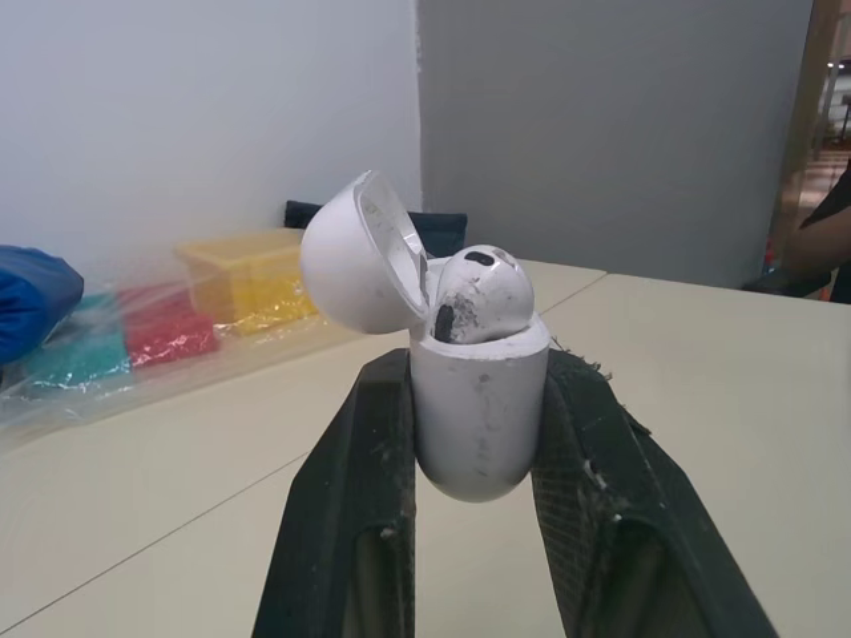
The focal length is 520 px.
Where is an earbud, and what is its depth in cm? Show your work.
Pixel: (486, 295)
Opposite edges: (436, 295), (533, 295)
Size in pixels = 533 − 436 = 97 px
Actual size ≈ 1.4 cm
Distance from the camera = focal length × actual size / size in pixels = 520 × 1.4 / 97 = 7.5 cm
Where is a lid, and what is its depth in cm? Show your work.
Pixel: (364, 266)
Opposite edges: (331, 201), (396, 330)
Size in pixels = √((396 − 331)² + (330 − 201)²) = 144 px
Actual size ≈ 2.0 cm
Distance from the camera = focal length × actual size / size in pixels = 520 × 2.0 / 144 = 7.2 cm
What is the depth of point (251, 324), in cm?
47.5
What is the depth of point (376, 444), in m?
0.065
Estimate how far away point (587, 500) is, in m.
0.062
